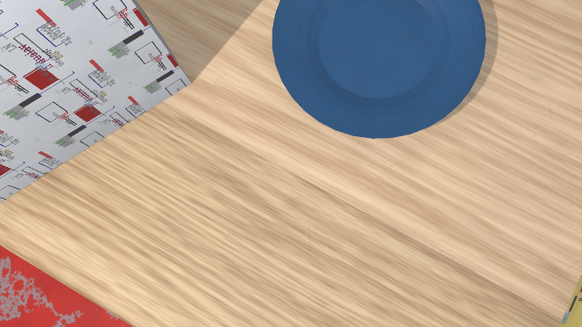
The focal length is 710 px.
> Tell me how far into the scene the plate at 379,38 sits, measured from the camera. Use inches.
24
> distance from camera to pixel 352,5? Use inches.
24
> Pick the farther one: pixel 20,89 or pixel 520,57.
pixel 520,57
